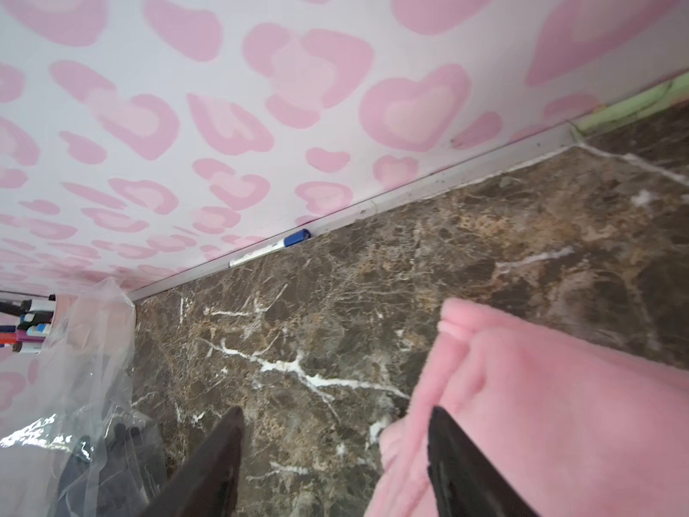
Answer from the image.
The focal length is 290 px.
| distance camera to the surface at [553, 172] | 0.199 meters. |
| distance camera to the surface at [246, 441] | 0.298 meters. |
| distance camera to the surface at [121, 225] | 0.351 meters. |
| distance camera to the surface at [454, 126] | 0.220 meters. |
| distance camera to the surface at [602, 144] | 0.188 meters. |
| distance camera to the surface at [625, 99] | 0.202 meters. |
